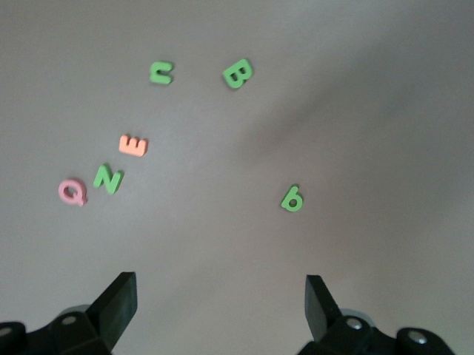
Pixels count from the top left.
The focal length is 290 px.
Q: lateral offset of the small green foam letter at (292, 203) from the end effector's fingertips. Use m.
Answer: right by 0.079
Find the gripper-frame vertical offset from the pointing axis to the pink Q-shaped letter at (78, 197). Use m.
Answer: up by 0.020
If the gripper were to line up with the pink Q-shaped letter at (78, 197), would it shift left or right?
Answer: left
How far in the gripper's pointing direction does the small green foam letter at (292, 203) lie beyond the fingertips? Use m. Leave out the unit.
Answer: 0.216
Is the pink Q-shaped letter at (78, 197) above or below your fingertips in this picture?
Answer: above
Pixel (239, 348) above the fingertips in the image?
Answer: no
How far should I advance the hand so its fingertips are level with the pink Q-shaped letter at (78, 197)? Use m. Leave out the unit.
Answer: 0.219
